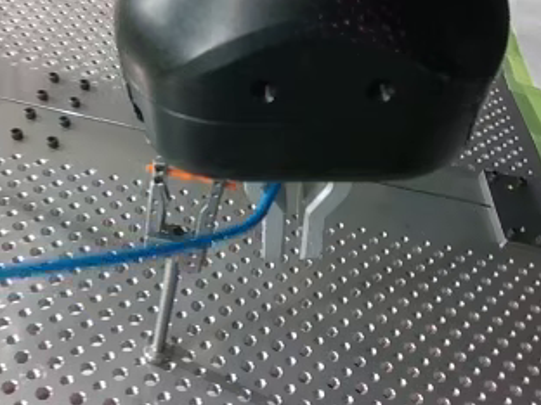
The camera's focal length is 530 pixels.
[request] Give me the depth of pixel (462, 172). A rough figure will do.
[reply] 566 millimeters
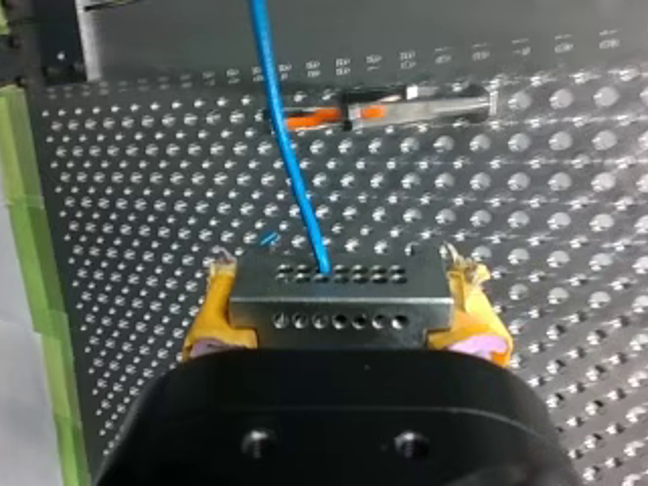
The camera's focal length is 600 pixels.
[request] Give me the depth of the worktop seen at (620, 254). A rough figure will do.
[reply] 297 millimeters
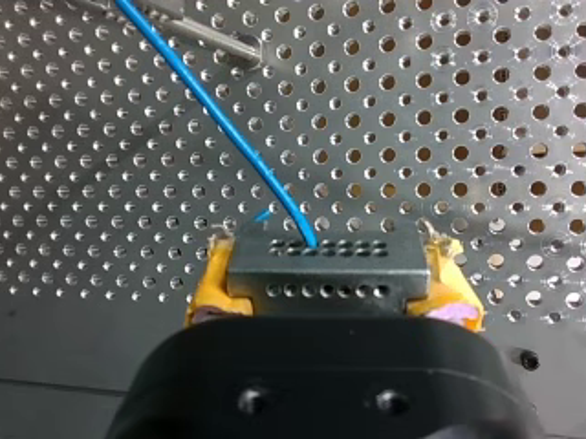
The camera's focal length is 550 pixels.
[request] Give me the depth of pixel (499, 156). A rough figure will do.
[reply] 295 millimeters
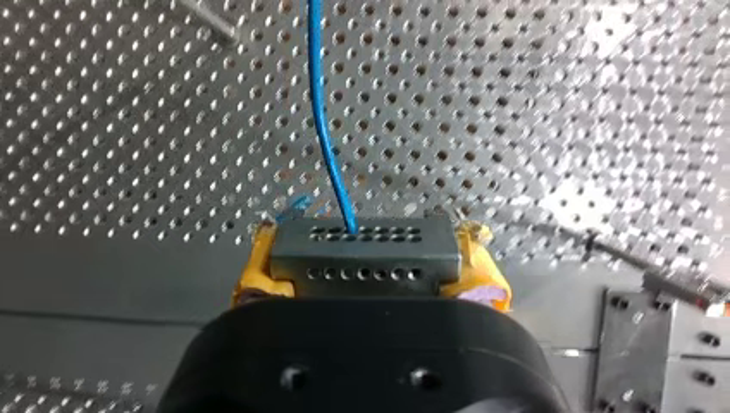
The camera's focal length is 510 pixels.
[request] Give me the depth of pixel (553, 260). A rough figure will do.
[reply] 386 millimeters
